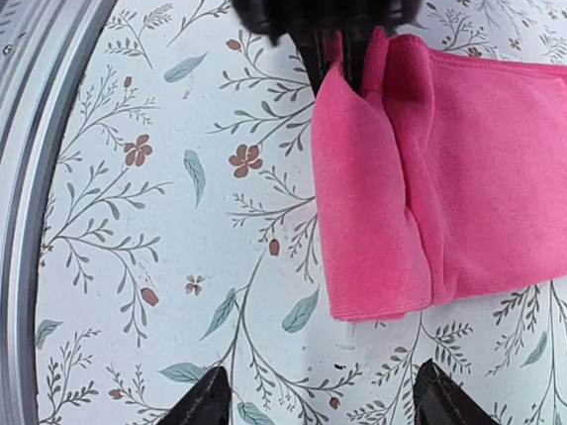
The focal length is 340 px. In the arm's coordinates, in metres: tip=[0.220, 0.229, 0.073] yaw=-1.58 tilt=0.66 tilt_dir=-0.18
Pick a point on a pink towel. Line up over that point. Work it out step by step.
Pink towel: pixel (458, 176)
Going straight down, the gripper lands at: (304, 342)
Offset right in the image ≈ 0.084 m
Offset up in the image ≈ 0.084 m
Image right, in the arm's axes = (cos(yaw), sin(yaw)) = (cos(-1.58), sin(-1.58)) = (-0.009, -1.000)
Image up, in the arm's axes = (-sin(yaw), cos(yaw)) = (1.000, -0.009)
Move = offset right * image right + offset up * image up = 0.084 * (-0.009, -1.000) + 0.084 * (1.000, -0.009) = (0.083, -0.085) m
Target = tip + move = (0.220, 0.229) + (0.083, -0.085) = (0.303, 0.144) m
Length of the move = sqrt(0.083^2 + (-0.085)^2) = 0.119 m
Lined up before the move (within 0.02 m)? 0.119 >= 0.02, so no
